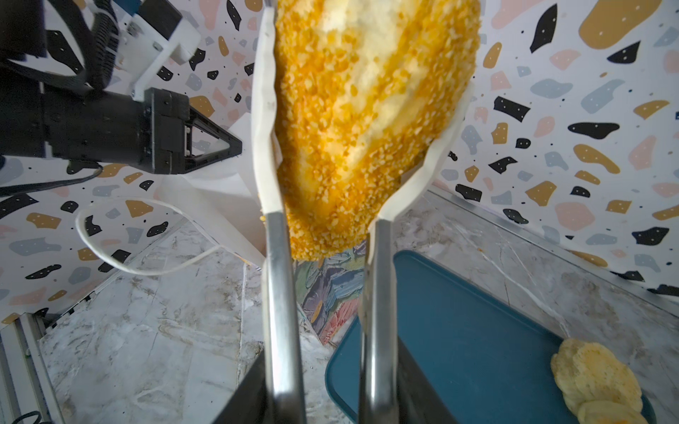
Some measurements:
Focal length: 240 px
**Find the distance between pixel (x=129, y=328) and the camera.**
Maybe 0.429 m.

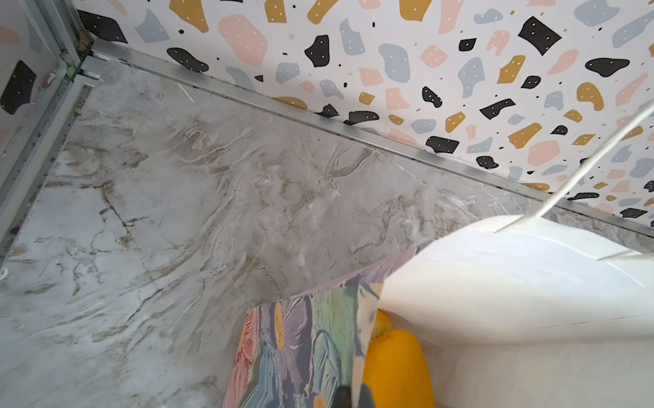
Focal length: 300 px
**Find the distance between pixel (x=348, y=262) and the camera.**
Maybe 0.382 m.

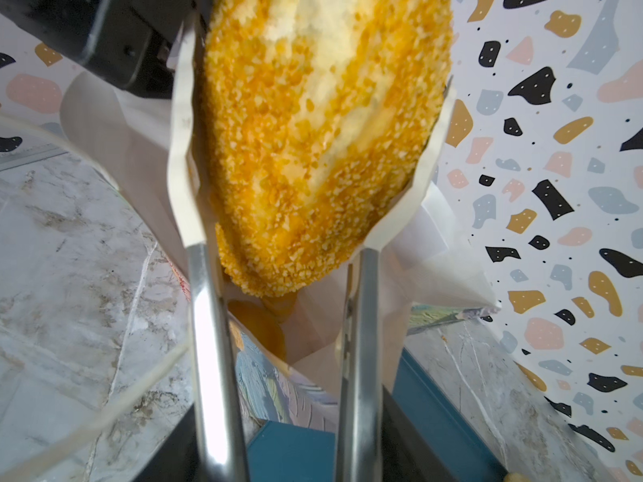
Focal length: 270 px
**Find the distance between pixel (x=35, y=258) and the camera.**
Maybe 0.282 m.

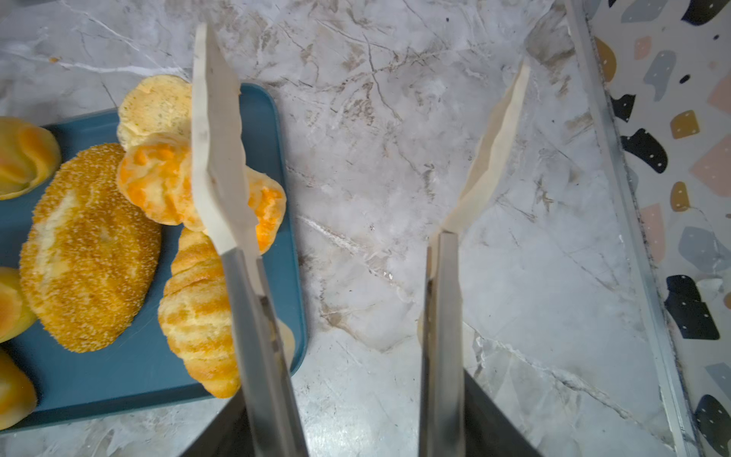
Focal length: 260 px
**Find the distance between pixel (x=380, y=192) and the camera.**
Maybe 0.249 m.

